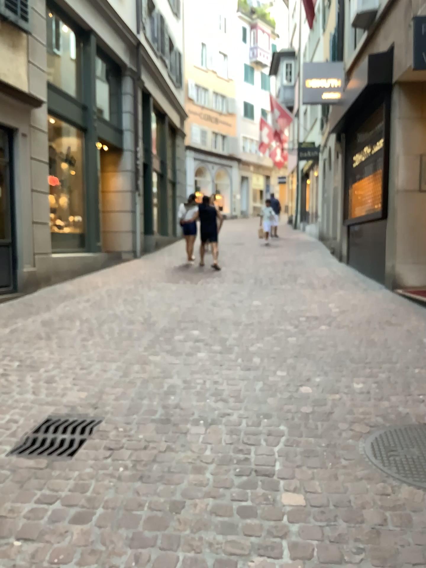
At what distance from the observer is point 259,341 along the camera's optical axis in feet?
14.6

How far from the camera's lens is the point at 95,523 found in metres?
1.96

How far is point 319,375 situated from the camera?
3557 millimetres

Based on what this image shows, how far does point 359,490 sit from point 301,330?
2691 millimetres

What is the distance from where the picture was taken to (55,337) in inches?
181

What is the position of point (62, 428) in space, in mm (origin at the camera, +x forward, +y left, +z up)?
(2826, 881, -884)

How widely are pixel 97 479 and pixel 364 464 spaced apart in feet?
4.21

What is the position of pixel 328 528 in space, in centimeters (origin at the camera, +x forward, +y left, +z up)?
(190, -46, -99)

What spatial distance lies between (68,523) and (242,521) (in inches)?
27.7

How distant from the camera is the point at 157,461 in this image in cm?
241

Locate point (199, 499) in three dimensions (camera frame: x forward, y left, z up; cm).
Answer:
(210, 5, -97)

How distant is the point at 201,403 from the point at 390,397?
123 centimetres

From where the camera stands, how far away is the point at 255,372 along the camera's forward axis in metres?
3.64

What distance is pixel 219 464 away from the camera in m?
2.37

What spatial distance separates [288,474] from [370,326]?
2906 millimetres

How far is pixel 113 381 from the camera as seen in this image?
352cm

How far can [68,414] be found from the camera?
3.00 metres
